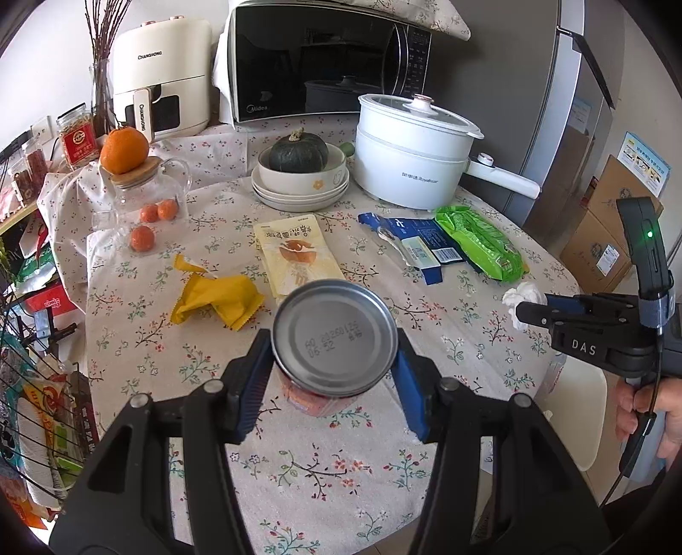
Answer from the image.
How far away from the viewer does the microwave sit? Use a full sentence. -> The depth of the microwave is 402 millimetres.
At which pixel can you see a red drink can, and how far away, in mm? -> (335, 342), 103 millimetres
I'd like to know the distance between the air fryer at pixel (162, 94) and the spot at pixel (278, 301). Use a full sentence. -> The air fryer at pixel (162, 94) and the spot at pixel (278, 301) sit about 479 millimetres from each other.
